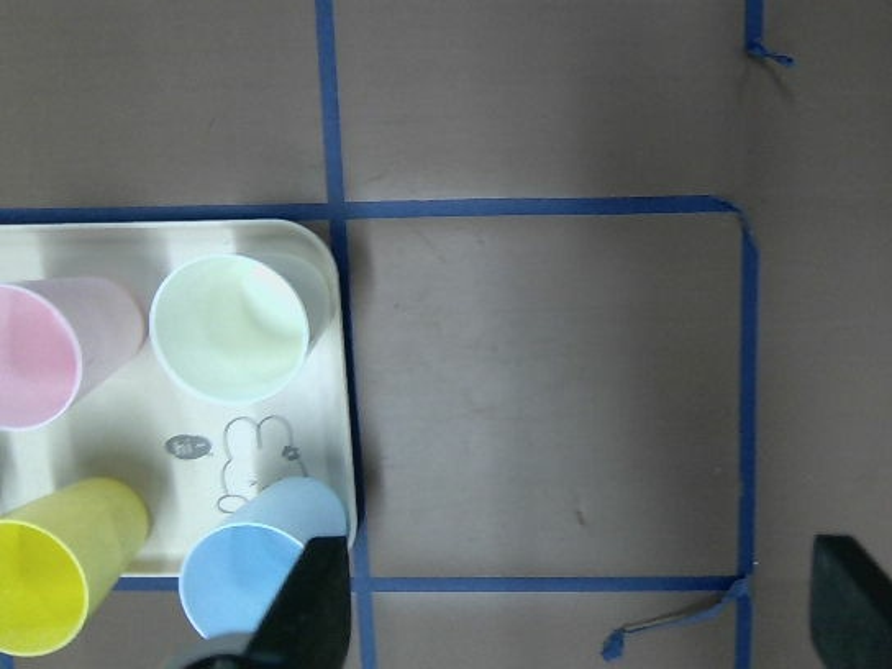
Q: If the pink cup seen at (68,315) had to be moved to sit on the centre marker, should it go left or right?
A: Right
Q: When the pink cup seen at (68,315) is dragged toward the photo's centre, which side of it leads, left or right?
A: Right
